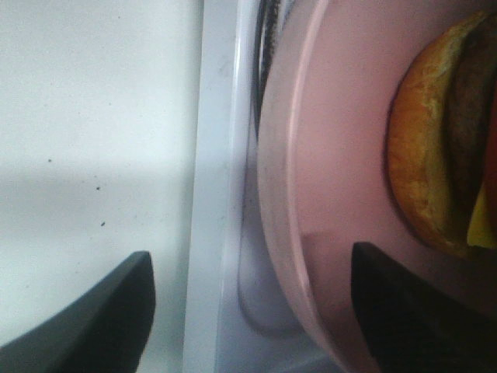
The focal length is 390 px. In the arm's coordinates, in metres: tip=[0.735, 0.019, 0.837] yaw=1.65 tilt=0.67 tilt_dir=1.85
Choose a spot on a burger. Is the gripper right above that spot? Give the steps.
Burger: at (423, 140)
Going straight down, the gripper lands at: (158, 218)
Offset right in the image ≈ 0.090 m
Offset up in the image ≈ 0.034 m
Image right, in the arm's axes = (cos(yaw), sin(yaw)) = (cos(1.65), sin(1.65)) = (-0.079, 0.997)
Image up, in the arm's axes = (-sin(yaw), cos(yaw)) = (-0.997, -0.079)
Move = offset right × image right + offset up × image up = 0.090 × (-0.079, 0.997) + 0.034 × (-0.997, -0.079) = (-0.041, 0.087) m
Goal = tip + move = (0.735, 0.019) + (-0.041, 0.087) = (0.694, 0.106) m
Length of the move = √((-0.041)² + 0.087²) = 0.096 m
Lined up (within 0.02 m)? 0.096 ≥ 0.02, so no
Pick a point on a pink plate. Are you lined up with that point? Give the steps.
Pink plate: at (342, 116)
Going straight down, the gripper lands at: (158, 218)
Offset right in the image ≈ 0.063 m
Offset up in the image ≈ 0.043 m
Image right, in the arm's axes = (cos(yaw), sin(yaw)) = (cos(1.65), sin(1.65)) = (-0.079, 0.997)
Image up, in the arm's axes = (-sin(yaw), cos(yaw)) = (-0.997, -0.079)
Move = offset right × image right + offset up × image up = 0.063 × (-0.079, 0.997) + 0.043 × (-0.997, -0.079) = (-0.048, 0.059) m
Goal = tip + move = (0.735, 0.019) + (-0.048, 0.059) = (0.687, 0.078) m
Length of the move = √((-0.048)² + 0.059²) = 0.076 m
Lined up (within 0.02 m)? 0.076 ≥ 0.02, so no
